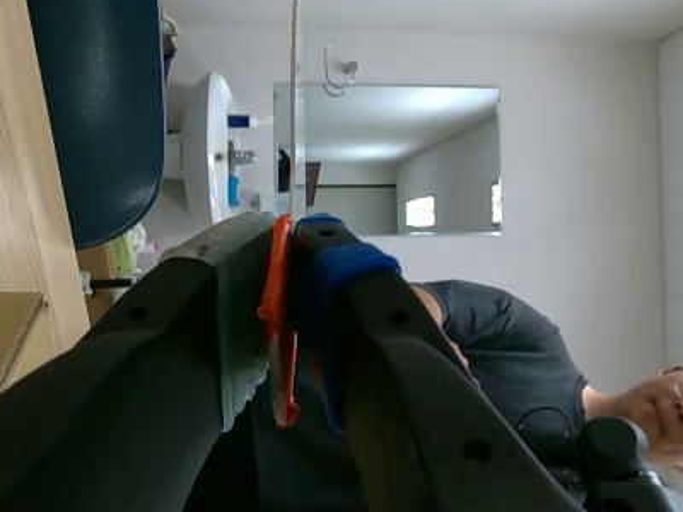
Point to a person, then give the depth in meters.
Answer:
(547, 386), 1.089 meters

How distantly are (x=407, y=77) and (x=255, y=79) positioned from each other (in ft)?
1.951

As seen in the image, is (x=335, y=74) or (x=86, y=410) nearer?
(x=86, y=410)

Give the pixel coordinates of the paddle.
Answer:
(279, 326)

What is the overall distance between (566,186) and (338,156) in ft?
3.092

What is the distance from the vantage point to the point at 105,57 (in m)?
0.538

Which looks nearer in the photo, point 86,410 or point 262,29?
point 86,410

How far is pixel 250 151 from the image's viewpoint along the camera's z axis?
2.466m

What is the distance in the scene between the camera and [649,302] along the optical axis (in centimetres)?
268.9

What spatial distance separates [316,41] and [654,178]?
1.474m

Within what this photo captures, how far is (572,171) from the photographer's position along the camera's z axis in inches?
104.87

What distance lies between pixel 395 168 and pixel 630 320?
1.151 meters

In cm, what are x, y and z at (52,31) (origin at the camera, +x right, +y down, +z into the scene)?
(-21.8, -16.9, 49.5)

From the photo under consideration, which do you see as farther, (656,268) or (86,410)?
(656,268)

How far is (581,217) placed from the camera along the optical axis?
267.0 cm

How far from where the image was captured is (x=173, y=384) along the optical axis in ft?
0.281

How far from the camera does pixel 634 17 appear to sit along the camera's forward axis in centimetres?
243.3

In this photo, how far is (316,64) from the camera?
2.589 meters

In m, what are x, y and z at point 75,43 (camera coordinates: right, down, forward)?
(-0.207, -0.166, 0.513)
